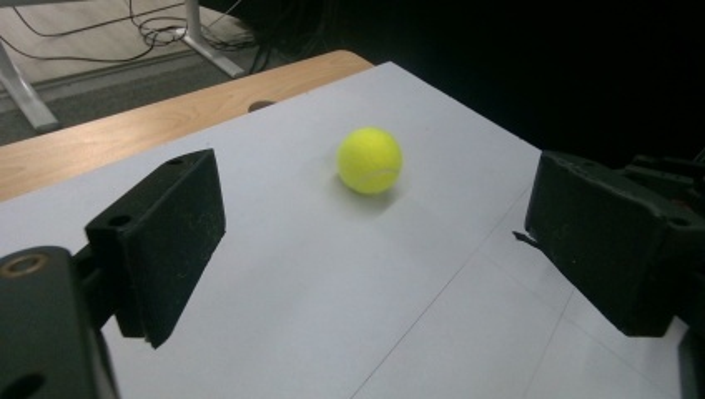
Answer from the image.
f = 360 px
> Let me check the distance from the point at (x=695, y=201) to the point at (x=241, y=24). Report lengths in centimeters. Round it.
around 233 centimetres
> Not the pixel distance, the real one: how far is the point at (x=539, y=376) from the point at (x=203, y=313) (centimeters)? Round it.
around 26 centimetres
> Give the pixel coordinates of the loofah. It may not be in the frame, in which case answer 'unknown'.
unknown
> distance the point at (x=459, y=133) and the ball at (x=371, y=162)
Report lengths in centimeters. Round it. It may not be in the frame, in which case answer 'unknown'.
around 22 centimetres
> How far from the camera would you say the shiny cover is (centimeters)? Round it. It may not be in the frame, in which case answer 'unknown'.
unknown
